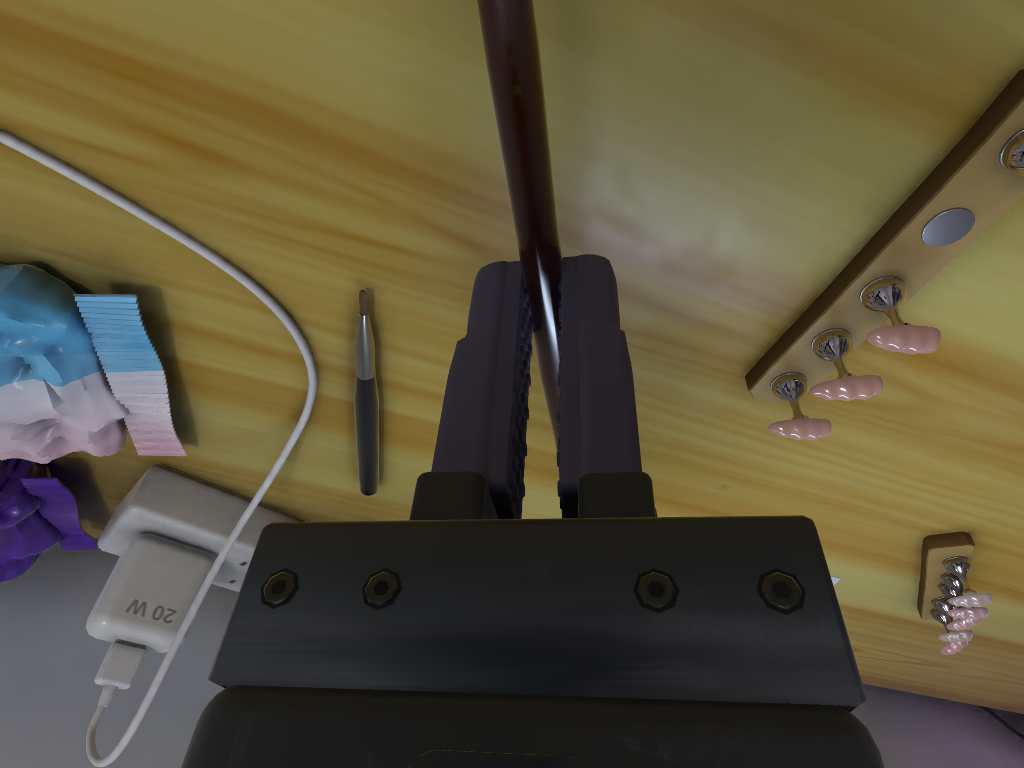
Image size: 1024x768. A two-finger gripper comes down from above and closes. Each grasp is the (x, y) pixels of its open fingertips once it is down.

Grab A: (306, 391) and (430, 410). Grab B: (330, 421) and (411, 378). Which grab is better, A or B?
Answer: A

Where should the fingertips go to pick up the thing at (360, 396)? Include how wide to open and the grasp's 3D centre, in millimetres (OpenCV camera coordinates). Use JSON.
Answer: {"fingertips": [[329, 398], [407, 410]], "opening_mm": 32, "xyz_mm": [-60, 9, 243]}

